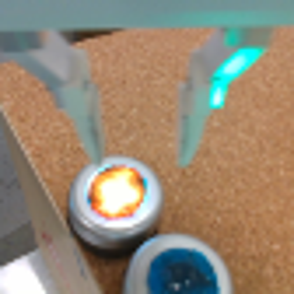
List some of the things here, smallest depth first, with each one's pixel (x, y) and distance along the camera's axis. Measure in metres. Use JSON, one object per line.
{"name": "silver round container", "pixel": [141, 260], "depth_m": 0.228}
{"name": "silver round container", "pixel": [99, 232], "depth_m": 0.243}

